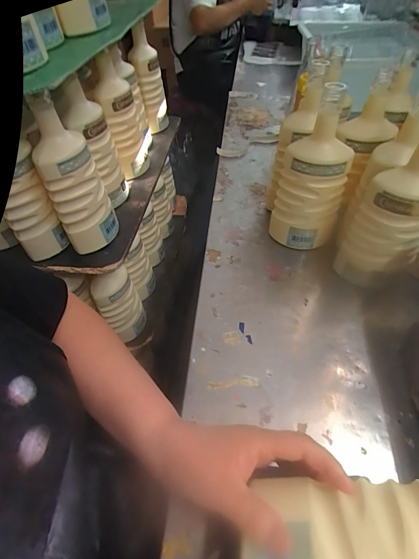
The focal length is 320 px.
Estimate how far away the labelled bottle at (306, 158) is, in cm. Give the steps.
Edges: (339, 82), (292, 249)
Physical size: about 28.1 cm
Size in pixels = sqrt((339 - 292)^2 + (249 - 82)^2) = 173 px
Depth = focal length * physical size / size in pixels = 320 * 28.1 / 173 = 52.0 cm
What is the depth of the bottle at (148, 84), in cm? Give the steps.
Edges: (133, 26), (165, 129)
Physical size: about 24.2 cm
Size in pixels = sqrt((165 - 133)^2 + (129 - 26)^2) = 108 px
Depth = focal length * physical size / size in pixels = 320 * 24.2 / 108 = 71.7 cm
